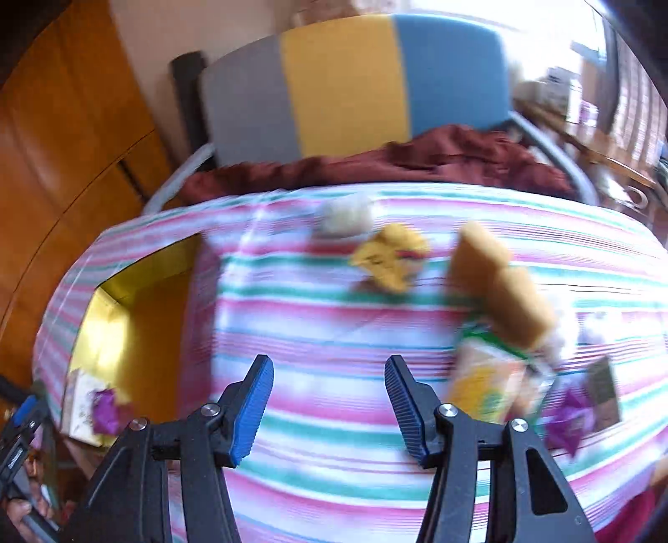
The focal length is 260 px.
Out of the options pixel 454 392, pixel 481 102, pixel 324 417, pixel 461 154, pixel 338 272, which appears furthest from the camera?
pixel 481 102

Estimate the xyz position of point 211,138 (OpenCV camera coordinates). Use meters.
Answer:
(-0.469, -0.617, 0.818)

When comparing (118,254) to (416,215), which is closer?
(416,215)

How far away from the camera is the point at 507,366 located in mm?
150

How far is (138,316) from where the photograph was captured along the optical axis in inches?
12.41

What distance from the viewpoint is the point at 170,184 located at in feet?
2.222

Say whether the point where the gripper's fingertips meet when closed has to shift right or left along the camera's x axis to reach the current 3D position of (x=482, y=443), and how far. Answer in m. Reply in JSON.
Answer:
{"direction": "right", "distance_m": 0.047}

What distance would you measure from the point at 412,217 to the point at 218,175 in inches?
18.76

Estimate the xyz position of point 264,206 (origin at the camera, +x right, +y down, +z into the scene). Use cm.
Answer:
(-10.3, -13.7, 38.8)

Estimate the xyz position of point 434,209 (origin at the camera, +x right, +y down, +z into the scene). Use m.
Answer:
(0.144, -0.112, 0.314)

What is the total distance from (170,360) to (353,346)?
8.48 inches

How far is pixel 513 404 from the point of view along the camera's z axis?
0.150 m

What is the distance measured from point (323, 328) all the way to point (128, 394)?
0.275 m

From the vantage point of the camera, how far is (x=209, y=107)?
0.727 metres

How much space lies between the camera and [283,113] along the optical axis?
719 millimetres

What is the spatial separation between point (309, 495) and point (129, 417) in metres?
0.245

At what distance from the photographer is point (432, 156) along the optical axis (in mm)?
421

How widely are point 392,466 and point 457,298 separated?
0.555 feet

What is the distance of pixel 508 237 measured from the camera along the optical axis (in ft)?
0.869

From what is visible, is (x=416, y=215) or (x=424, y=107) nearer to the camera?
(x=416, y=215)

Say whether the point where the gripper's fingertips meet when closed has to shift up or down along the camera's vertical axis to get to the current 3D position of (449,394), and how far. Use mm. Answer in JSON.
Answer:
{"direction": "down", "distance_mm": 39}

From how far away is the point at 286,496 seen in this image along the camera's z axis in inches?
6.16

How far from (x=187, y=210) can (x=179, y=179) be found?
0.389 meters

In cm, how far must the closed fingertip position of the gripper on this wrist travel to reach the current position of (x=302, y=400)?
9.8

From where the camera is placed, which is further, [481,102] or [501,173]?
[481,102]

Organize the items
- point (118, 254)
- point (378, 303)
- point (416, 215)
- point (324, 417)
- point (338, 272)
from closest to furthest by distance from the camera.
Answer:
point (324, 417)
point (378, 303)
point (338, 272)
point (416, 215)
point (118, 254)

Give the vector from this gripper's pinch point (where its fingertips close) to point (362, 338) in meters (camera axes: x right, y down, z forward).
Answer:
(0.030, 0.006, 0.102)
